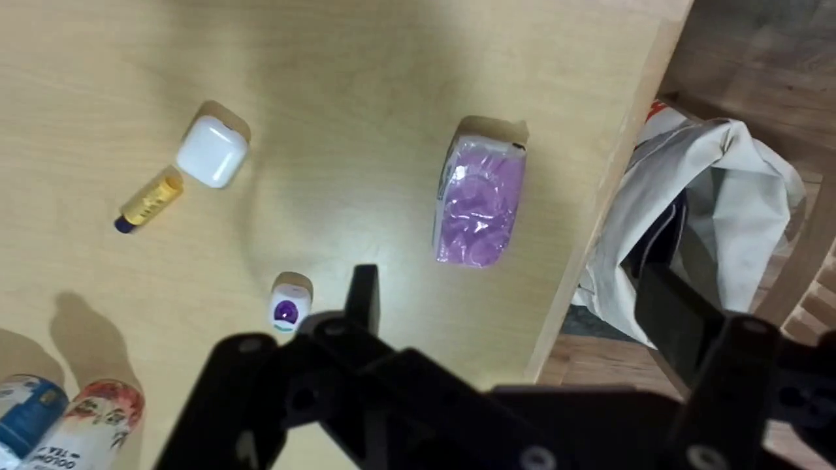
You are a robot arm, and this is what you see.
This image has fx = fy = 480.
Operator: To bring the worktop at 345,59 to the pack at 481,204, should the robot move it toward the left or the right side of the image?
[A] left
[B] right
Robot: [B] right
Operator: Is the gripper opening of 2 inches too narrow to fit around the pack at 481,204?
[A] No
[B] Yes
Robot: [B] Yes
Operator: On screen, must the worktop at 345,59 move down or up to reach the pack at 481,204?
[A] up
[B] down
Robot: [B] down
